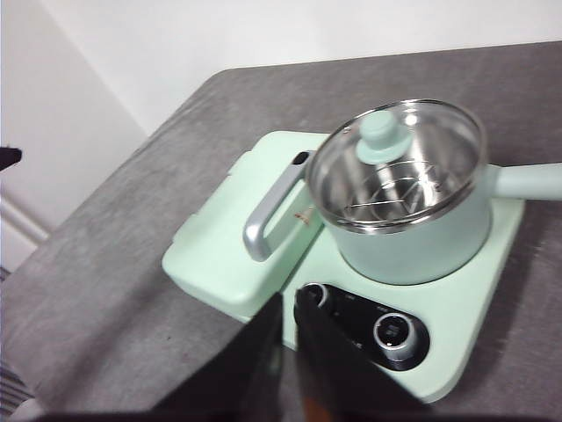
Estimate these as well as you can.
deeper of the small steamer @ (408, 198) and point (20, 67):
point (20, 67)
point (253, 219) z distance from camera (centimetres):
41
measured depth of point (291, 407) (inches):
15
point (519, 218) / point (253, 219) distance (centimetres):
25
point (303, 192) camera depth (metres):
0.44
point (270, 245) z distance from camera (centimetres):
41
